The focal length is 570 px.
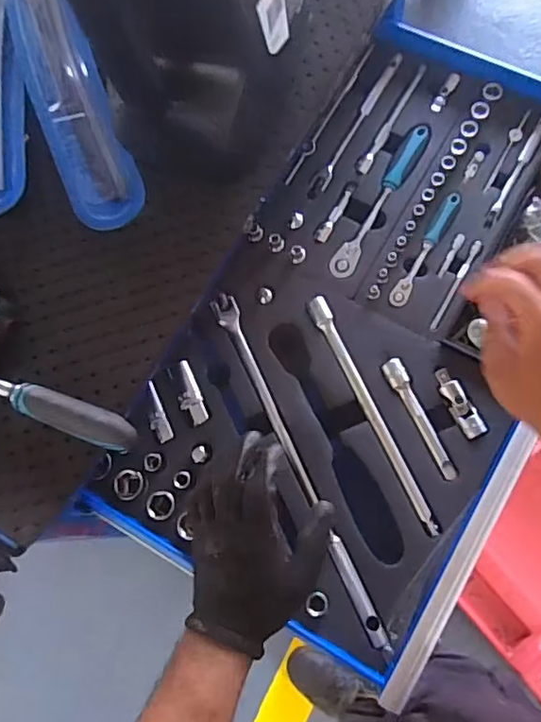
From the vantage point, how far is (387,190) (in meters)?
0.596

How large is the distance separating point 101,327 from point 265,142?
0.220 meters

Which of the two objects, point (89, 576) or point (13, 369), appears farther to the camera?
point (89, 576)

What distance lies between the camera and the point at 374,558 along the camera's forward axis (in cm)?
49.7

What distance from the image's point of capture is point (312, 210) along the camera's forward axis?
0.601m

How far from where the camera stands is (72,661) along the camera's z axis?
144.0 centimetres

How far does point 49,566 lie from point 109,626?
22.8 centimetres

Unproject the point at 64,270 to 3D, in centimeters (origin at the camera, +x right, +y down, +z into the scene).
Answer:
(-18.4, -8.0, 51.9)

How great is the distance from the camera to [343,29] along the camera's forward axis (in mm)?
558

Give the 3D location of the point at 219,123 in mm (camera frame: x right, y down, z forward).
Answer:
(-40, -188, 463)

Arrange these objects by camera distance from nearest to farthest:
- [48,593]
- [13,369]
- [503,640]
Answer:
[13,369]
[503,640]
[48,593]

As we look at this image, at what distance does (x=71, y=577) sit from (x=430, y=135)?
1343 mm

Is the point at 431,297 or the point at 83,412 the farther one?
the point at 431,297

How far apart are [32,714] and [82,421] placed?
1.370 metres

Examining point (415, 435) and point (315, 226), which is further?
point (315, 226)

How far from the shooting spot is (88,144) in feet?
1.767

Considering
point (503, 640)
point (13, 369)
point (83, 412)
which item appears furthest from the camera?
point (503, 640)

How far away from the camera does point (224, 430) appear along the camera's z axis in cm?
54.3

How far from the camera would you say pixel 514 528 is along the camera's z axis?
124.2 cm

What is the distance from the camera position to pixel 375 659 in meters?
0.474

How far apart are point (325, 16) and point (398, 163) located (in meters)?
0.155

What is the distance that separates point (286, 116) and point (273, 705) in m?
1.242

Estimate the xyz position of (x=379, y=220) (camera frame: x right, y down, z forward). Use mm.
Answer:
(112, -143, 587)
